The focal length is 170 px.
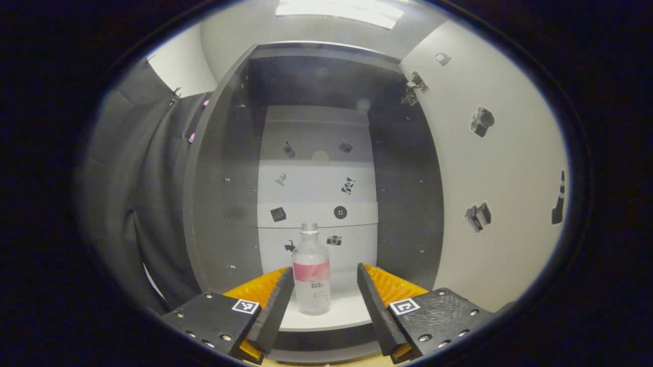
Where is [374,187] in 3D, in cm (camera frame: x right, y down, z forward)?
(15.5, 1.1, 50.7)

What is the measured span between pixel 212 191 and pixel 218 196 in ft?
0.066

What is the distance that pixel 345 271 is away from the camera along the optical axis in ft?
1.424

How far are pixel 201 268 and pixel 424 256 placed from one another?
38.2cm

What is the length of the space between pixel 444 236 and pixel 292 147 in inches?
18.91

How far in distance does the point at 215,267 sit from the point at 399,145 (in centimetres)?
47.5

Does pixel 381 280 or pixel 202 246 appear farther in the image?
pixel 202 246

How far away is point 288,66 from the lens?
290 mm

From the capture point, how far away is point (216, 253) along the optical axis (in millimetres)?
175

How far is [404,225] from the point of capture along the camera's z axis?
351mm

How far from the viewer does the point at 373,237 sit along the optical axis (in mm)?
472

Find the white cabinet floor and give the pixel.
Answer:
[347, 313]

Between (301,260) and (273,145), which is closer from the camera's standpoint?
(301,260)

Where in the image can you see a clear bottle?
(311,269)

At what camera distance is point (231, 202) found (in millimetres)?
262

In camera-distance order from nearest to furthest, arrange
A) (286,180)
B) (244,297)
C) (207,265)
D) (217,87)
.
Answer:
(244,297)
(207,265)
(217,87)
(286,180)

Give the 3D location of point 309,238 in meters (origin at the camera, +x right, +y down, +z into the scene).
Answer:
(-0.025, 0.096, 0.242)

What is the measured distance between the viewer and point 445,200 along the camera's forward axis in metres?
0.221

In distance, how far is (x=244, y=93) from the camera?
0.857 ft
